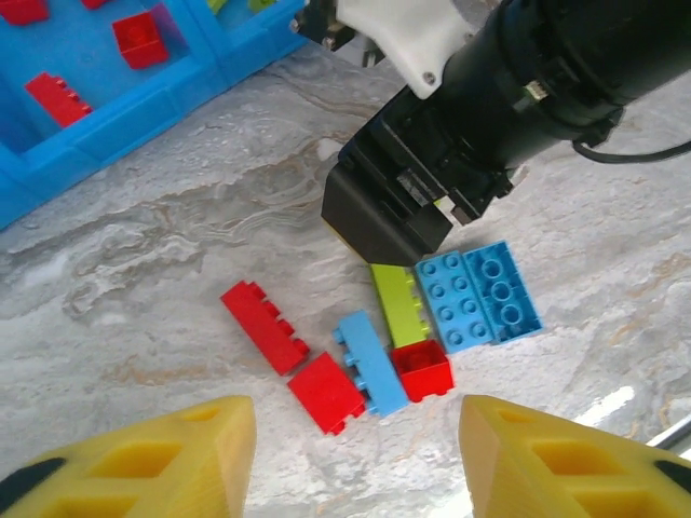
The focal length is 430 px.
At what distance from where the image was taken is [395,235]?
19.9cm

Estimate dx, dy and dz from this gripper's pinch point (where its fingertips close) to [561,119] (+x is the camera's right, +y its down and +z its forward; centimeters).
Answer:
(7.6, -8.6, 6.0)

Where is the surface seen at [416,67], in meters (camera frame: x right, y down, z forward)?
(0.026, -0.078, 0.170)

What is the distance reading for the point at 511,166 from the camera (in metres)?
0.187

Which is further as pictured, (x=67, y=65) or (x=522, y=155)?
(x=67, y=65)

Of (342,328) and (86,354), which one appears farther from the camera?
(86,354)

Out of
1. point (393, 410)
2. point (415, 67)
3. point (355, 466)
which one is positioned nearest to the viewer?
point (415, 67)

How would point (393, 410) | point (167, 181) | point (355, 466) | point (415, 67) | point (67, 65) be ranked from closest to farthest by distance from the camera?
1. point (415, 67)
2. point (393, 410)
3. point (355, 466)
4. point (167, 181)
5. point (67, 65)

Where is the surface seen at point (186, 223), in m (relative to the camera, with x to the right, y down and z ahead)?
(-0.123, -0.027, 0.316)

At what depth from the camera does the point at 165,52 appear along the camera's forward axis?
1.111 ft

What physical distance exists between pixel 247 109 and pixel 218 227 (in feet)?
0.333

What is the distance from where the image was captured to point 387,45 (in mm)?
171

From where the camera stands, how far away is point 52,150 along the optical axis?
0.271 m

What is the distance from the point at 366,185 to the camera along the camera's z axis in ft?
0.643

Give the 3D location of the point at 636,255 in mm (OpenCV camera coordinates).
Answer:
(208, -3, 306)

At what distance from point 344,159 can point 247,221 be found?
5.85 inches

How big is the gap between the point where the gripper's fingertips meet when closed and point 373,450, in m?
0.202

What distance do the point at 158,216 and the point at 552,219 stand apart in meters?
0.295

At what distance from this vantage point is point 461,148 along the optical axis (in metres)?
0.179

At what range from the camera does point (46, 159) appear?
270 mm

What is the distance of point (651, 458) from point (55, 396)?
337 millimetres

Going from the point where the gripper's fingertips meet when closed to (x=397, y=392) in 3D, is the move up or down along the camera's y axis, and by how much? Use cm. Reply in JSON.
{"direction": "down", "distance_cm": 4.4}

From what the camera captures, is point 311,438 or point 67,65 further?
point 67,65

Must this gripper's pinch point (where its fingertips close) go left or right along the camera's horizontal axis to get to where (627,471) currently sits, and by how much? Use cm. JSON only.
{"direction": "right", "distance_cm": 3.8}

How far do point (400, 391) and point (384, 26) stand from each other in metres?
0.193

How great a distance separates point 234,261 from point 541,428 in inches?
10.41

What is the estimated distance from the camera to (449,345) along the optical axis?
0.271 meters
